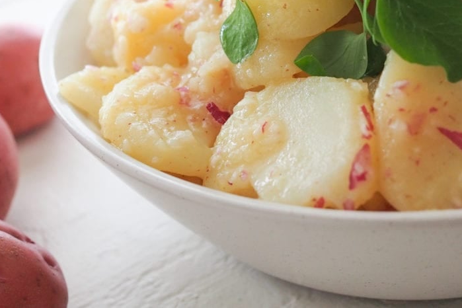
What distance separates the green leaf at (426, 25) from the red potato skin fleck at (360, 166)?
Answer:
3.6 cm
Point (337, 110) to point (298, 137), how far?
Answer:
1.3 cm
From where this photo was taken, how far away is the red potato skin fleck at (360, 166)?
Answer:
26.8 cm
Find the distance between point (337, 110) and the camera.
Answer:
27.8 cm
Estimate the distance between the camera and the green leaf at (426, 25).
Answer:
27.1 cm
